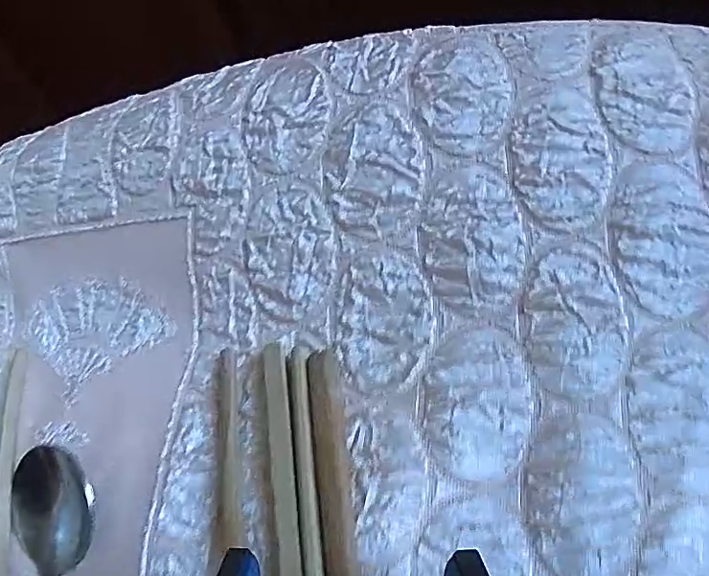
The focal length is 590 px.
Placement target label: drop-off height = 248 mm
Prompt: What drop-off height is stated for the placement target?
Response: The stated drop-off height is 248 mm.

Prompt: how far away is the spot located at (52, 506) from the camera in this shot
Report lengths in centimetres.
Response: 15.8 cm

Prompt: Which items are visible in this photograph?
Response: A spoon, wooden sticks, a quilted cloth and gripper tips

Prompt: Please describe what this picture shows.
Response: A metal spoon and several slender wooden sticks lie on a shiny, pale quilted cloth with a fan motif, while two dark gripper tips appear at the bottom edge.

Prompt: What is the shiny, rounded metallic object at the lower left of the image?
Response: The bowl of a spoon

